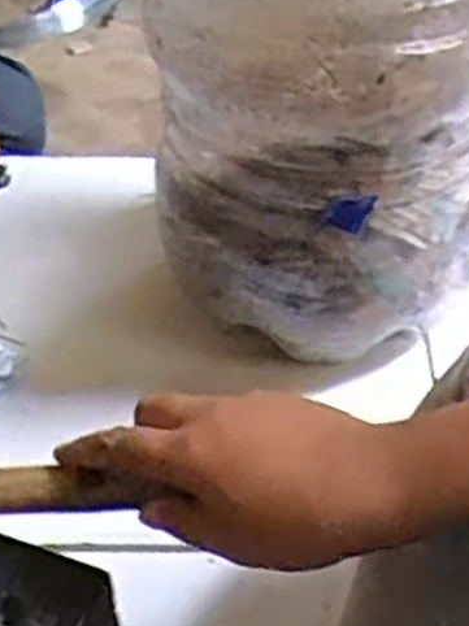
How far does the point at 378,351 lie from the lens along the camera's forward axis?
678 millimetres

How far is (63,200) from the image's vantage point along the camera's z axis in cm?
82.6

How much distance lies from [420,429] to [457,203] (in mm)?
256

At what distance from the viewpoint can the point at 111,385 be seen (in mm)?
692

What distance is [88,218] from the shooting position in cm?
80.6

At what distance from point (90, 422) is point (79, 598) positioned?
0.756 ft

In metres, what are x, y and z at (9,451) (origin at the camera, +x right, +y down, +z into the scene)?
(-0.144, 0.088, 0.644)

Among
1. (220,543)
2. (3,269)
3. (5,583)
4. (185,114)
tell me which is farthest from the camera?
(3,269)

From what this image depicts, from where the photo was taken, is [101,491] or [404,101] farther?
[404,101]

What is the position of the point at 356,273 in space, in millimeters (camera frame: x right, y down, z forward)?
(75, -24, 597)

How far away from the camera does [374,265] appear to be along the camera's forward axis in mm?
598

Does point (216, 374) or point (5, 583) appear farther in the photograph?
point (216, 374)

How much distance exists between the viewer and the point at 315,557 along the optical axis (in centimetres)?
38.5

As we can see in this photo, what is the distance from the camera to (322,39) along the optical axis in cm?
48.9

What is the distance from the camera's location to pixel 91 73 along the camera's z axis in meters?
1.17

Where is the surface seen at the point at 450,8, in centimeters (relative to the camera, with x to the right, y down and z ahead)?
(11.5, -16.2, 49.8)

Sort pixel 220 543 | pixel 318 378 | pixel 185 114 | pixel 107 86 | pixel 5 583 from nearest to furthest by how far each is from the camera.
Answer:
pixel 220 543, pixel 5 583, pixel 185 114, pixel 318 378, pixel 107 86

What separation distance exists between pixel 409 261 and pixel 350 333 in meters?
0.07

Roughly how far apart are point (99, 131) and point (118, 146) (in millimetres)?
42

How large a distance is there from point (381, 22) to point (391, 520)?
0.25 meters

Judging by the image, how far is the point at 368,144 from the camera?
21.17 inches

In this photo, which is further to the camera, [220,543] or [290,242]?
[290,242]

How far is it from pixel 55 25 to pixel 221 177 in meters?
0.83
